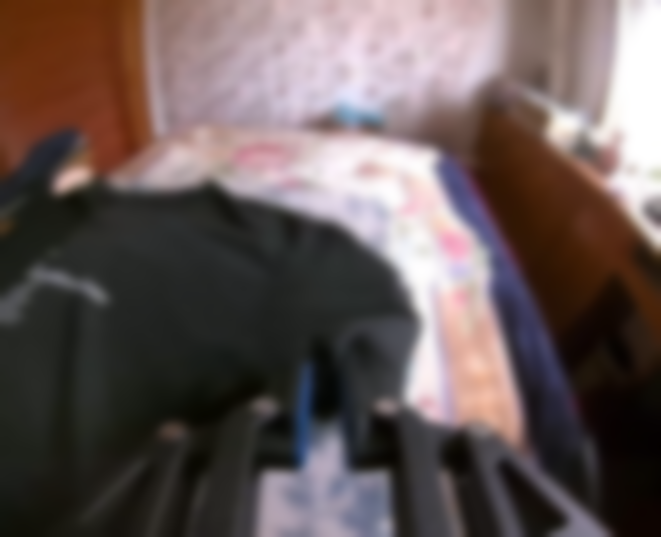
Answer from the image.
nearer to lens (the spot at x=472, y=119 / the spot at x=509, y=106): spot at x=509, y=106
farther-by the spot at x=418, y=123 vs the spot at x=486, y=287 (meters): 1.214
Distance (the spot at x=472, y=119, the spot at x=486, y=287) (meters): 1.658
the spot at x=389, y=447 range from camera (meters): 0.062
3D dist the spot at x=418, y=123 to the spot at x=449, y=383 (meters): 1.785
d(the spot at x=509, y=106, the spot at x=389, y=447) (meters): 1.916
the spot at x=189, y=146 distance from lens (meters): 0.968
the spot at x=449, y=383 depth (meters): 0.377
